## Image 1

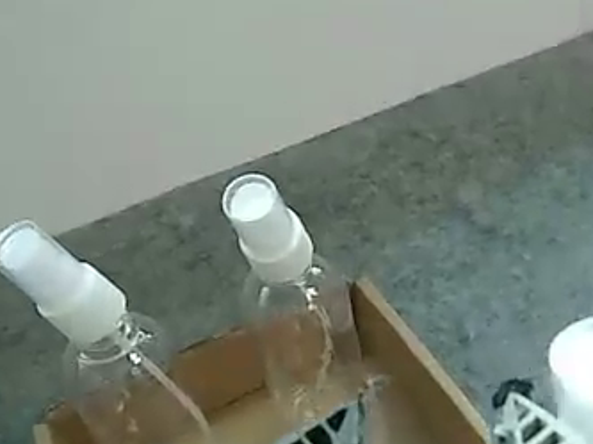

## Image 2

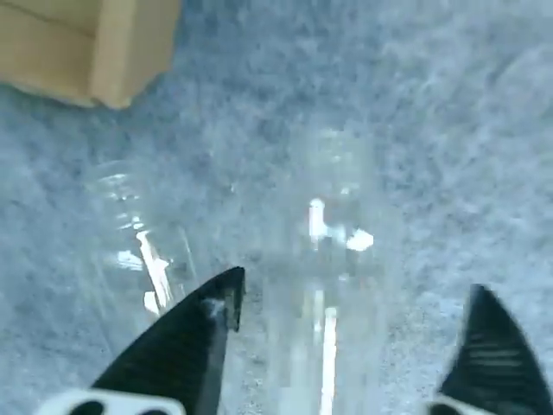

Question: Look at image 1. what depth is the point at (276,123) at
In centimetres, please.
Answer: 51 cm.

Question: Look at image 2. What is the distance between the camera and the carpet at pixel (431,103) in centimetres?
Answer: 12 cm.

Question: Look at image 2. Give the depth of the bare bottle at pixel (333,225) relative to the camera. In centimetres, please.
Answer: 14 cm.

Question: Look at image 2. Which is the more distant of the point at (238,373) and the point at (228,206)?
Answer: The point at (238,373).

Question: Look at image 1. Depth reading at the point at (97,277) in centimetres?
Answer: 27 cm.

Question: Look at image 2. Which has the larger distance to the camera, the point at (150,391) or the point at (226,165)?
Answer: The point at (226,165).

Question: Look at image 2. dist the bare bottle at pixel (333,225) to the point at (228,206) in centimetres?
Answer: 4 cm.

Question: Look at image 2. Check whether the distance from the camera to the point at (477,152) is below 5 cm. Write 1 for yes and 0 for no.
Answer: 0

